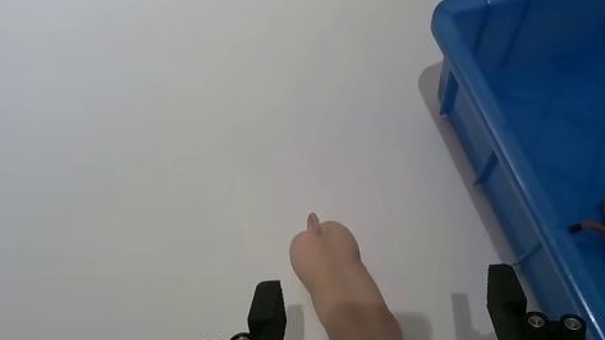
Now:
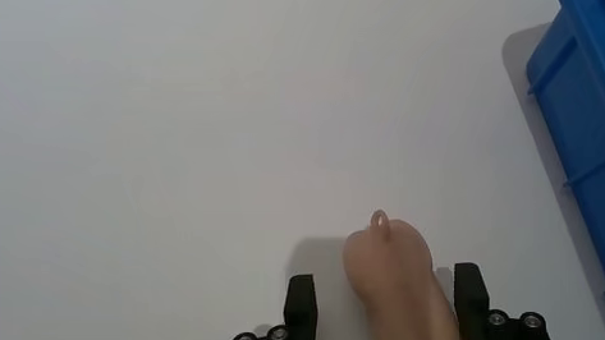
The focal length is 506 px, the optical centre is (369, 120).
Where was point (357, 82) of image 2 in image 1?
[302, 120]
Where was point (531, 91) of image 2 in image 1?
[442, 112]
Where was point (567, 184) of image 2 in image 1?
[476, 184]
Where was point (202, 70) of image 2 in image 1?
[176, 124]
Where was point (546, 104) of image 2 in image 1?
[453, 121]
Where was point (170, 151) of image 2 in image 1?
[154, 190]
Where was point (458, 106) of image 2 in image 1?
[385, 131]
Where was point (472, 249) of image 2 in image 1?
[403, 243]
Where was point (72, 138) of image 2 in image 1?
[75, 189]
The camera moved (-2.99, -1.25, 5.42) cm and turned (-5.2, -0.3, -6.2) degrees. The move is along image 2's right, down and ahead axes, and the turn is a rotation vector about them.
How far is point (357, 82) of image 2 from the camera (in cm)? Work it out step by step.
In image 1: (302, 120)
Lens distortion: small
With the camera's turn undone = (302, 120) rotated by (5.2, 0.3, 6.2) degrees = (307, 67)
Shift in x = 307 - 357 = -50 px
Pixels from centre = 307 - 369 = -62 px
Depth = (focal length × move right - pixels from centre × move ahead) / shift = (506 × (-2.99) - (-62) × 5.42) / (-50) = (-1512.94 - (-336.04)) / (-50) = -1176.9 / (-50) = 23.5 cm
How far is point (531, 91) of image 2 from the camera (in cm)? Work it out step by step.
In image 1: (442, 112)
Lens distortion: small
With the camera's turn undone = (442, 112) rotated by (5.2, 0.3, 6.2) degrees = (448, 74)
Shift in x = 448 - 531 = -83 px
Pixels from centre = 448 - 369 = 79 px
Depth = (focal length × move right - pixels from centre × move ahead) / shift = (506 × (-2.99) - 79 × 5.42) / (-83) = (-1512.94 - 428.18) / (-83) = -1941.12 / (-83) = 23.4 cm
